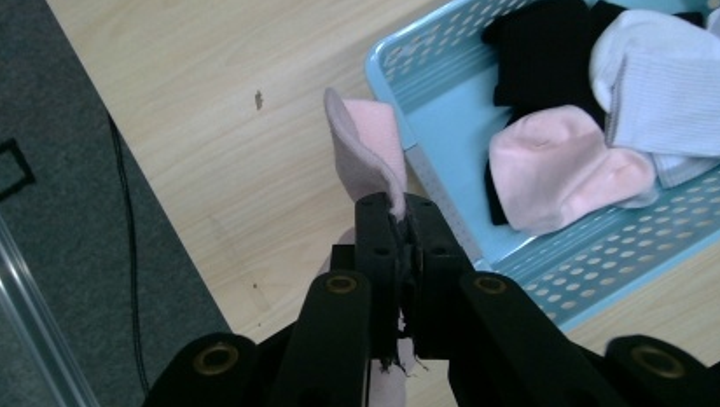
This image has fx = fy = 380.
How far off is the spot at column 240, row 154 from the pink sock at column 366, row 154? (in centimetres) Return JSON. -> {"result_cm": 21}
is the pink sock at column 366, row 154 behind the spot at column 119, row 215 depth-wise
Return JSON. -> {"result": false}
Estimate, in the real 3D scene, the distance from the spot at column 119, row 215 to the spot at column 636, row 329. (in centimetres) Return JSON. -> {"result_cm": 102}
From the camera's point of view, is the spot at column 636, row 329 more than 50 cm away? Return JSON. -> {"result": false}
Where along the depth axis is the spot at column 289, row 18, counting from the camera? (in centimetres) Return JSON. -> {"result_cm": 31}
